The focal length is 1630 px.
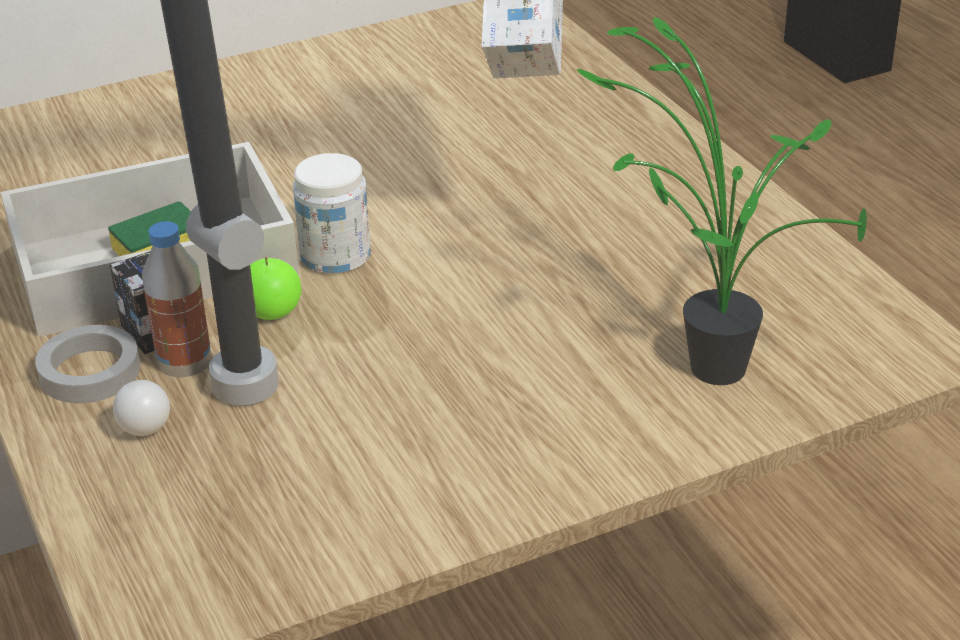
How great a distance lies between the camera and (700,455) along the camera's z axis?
5.303ft

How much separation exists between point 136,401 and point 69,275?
0.224m

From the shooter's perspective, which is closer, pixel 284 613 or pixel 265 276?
pixel 284 613

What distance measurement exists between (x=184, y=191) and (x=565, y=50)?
2.103 feet

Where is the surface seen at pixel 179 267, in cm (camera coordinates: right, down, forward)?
(-30.8, -5.4, 166.9)

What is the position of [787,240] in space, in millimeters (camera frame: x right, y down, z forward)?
(364, -94, 1926)

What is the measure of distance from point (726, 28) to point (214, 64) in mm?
2836

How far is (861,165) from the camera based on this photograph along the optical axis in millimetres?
3575

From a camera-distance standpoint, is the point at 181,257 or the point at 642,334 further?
the point at 642,334

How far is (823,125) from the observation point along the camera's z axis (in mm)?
1661

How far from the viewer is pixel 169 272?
166.6cm

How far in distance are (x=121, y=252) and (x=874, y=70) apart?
2.468m

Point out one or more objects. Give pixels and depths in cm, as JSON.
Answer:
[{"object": "jar", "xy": [331, 213], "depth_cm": 183.4}, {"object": "bottle", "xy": [175, 304], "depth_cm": 168.2}]

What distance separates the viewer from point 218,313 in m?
1.646

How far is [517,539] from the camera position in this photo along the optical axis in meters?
1.525

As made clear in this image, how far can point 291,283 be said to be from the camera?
178.9 centimetres

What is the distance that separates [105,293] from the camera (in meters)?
1.803

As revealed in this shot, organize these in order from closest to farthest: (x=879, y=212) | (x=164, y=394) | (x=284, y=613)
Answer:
(x=284, y=613)
(x=164, y=394)
(x=879, y=212)
